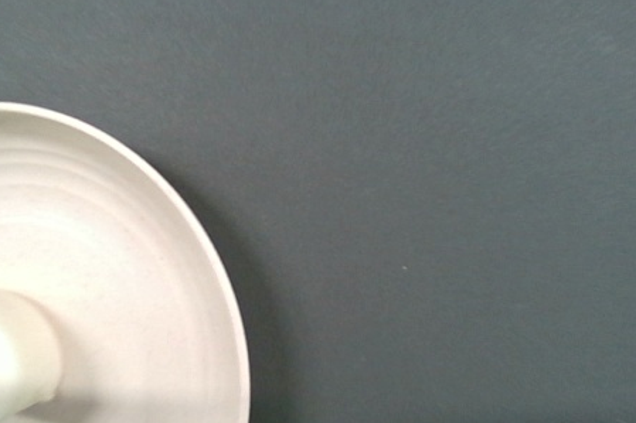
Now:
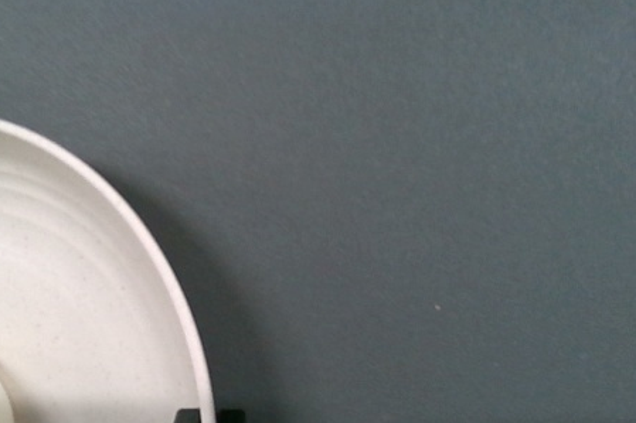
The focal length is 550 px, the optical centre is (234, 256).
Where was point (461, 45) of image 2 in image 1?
[425, 52]
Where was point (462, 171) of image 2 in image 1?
[425, 157]
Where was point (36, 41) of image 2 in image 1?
[66, 43]
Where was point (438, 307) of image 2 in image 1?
[405, 268]
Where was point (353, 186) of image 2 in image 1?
[336, 168]
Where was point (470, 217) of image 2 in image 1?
[431, 194]
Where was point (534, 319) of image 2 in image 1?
[481, 276]
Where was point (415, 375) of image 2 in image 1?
[386, 323]
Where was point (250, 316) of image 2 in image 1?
[250, 276]
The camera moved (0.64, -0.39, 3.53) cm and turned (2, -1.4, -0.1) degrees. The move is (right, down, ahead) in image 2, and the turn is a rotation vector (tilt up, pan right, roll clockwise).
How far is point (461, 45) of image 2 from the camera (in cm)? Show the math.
In image 1: (425, 52)
Lens distortion: small
Corrected for the turn = (425, 52) rotated by (-2, 1.4, 0.1) degrees = (438, 72)
Disparity in y = 72 − 45 = 27 px
Pixels from centre = 72 − 256 = -184 px
Depth = (focal length × move down − pixels from centre × move ahead) / disparity = (550 × (-0.39) − (-184) × 3.53) / 27 = (-214.5 − (-649.52)) / 27 = 435.02 / 27 = 16.1 cm
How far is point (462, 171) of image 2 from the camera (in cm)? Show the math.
In image 1: (425, 157)
Lens distortion: small
Corrected for the turn = (425, 157) rotated by (-2, 1.4, 0.1) degrees = (439, 176)
Disparity in x = 439 − 462 = -23 px
Pixels from centre = 439 − 234 = 205 px
Depth = (focal length × move right − pixels from centre × move ahead) / disparity = (550 × 0.64 − 205 × 3.53) / (-23) = (352 − 723.65) / (-23) = -371.65 / (-23) = 16.2 cm
